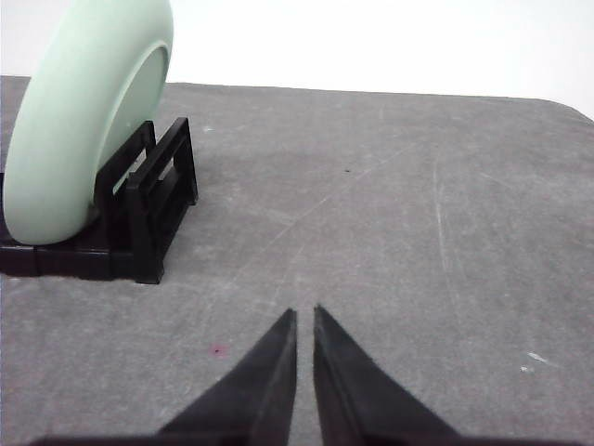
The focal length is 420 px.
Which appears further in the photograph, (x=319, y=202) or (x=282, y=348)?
(x=319, y=202)

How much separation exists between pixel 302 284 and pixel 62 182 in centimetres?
16.2

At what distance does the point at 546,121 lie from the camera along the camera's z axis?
61.0cm

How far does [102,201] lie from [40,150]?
61 millimetres

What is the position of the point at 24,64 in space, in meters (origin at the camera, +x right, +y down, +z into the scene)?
(-0.448, -0.251, 0.670)

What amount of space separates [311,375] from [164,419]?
0.262ft

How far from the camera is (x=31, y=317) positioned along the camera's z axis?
0.869 feet

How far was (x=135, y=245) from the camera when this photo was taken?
0.280 metres

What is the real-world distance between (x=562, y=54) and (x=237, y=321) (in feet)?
2.158

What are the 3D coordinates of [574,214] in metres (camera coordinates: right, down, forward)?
(0.255, -0.007, 0.398)

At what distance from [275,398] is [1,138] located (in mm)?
547

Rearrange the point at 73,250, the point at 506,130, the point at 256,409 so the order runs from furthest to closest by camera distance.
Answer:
the point at 506,130
the point at 73,250
the point at 256,409

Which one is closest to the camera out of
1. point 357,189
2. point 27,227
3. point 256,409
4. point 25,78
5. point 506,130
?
point 256,409

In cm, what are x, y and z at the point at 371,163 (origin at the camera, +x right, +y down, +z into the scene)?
(7.5, -6.5, 47.0)

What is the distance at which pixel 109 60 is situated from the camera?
8.61 inches

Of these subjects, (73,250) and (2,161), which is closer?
(73,250)

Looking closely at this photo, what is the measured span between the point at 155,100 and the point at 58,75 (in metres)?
0.125

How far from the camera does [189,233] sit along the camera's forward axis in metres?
0.347

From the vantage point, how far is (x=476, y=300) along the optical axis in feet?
0.969

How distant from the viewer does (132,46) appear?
23.2 cm

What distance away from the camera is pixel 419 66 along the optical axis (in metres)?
0.662

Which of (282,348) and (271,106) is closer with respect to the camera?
(282,348)

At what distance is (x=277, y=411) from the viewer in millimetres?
83
